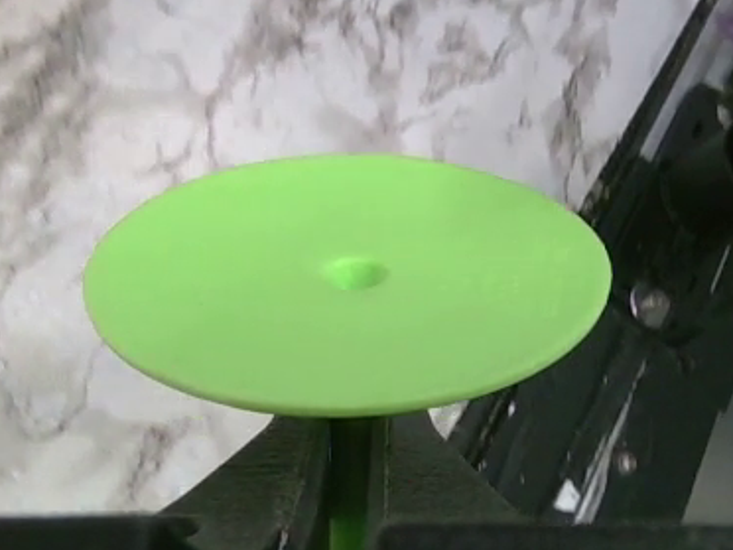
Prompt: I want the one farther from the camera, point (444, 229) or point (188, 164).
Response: Point (188, 164).

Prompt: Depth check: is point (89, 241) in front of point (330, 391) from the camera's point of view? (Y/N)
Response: N.

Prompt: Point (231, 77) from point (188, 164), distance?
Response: 5.7 centimeters.

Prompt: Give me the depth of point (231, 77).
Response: 40.4 centimeters.

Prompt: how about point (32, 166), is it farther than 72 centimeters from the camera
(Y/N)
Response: N.

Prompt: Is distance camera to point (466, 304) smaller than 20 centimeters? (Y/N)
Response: Y.

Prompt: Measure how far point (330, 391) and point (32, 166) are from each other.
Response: 30.5 centimeters.

